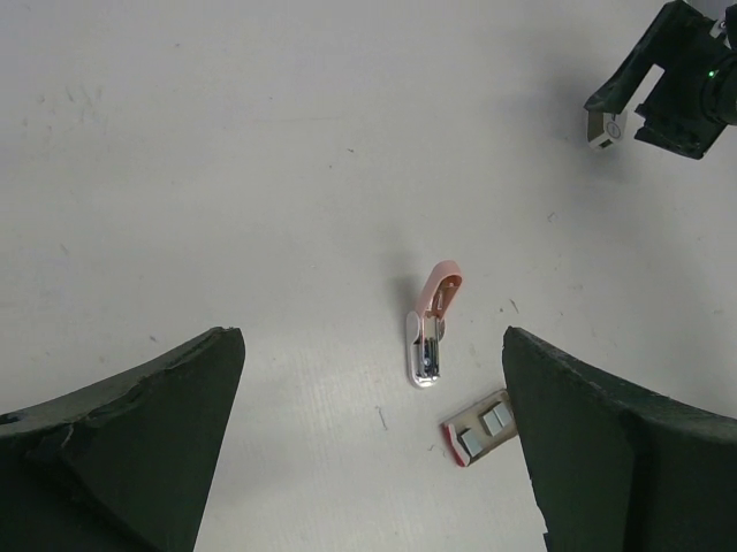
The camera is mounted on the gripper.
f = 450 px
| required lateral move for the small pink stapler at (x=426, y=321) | right |
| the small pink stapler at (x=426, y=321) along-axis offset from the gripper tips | 13.8 centimeters |
